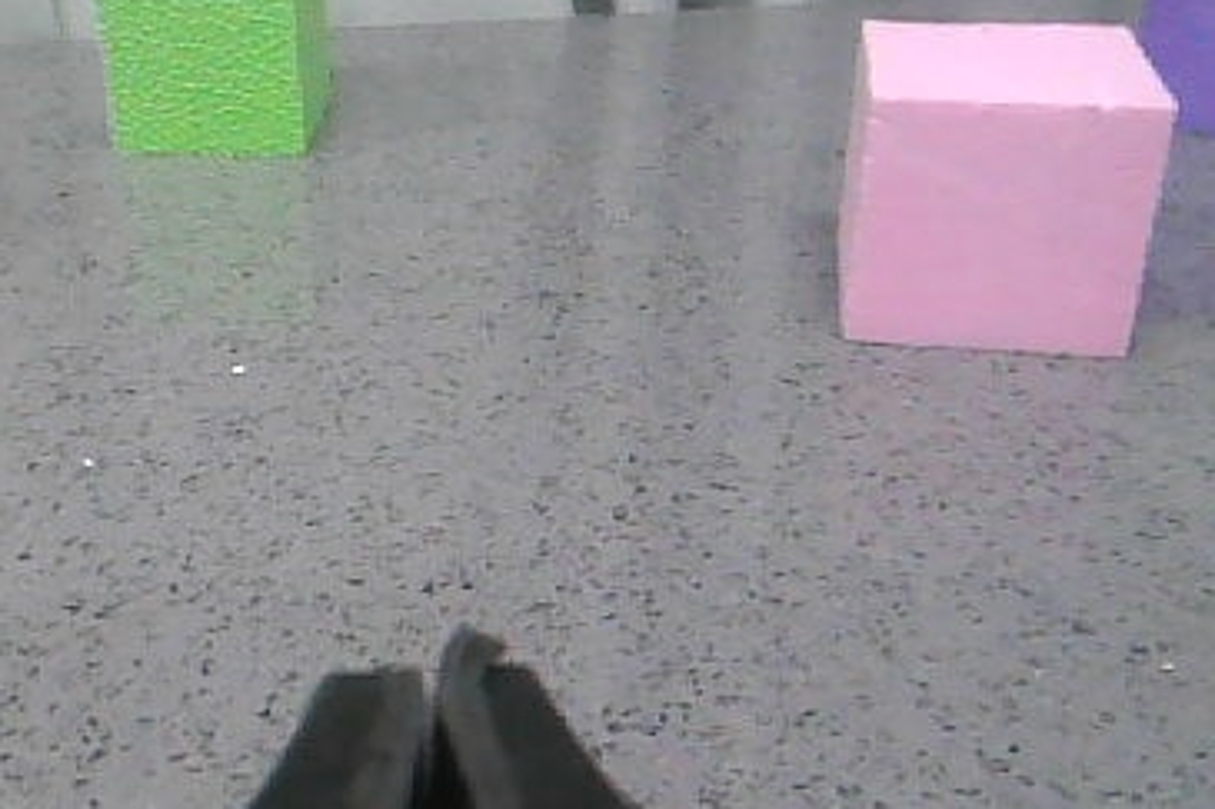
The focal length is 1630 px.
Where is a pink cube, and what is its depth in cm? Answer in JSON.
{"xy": [1010, 144], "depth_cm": 35.4}
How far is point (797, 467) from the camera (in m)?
0.334
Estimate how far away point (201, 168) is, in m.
0.496
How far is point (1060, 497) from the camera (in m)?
0.323
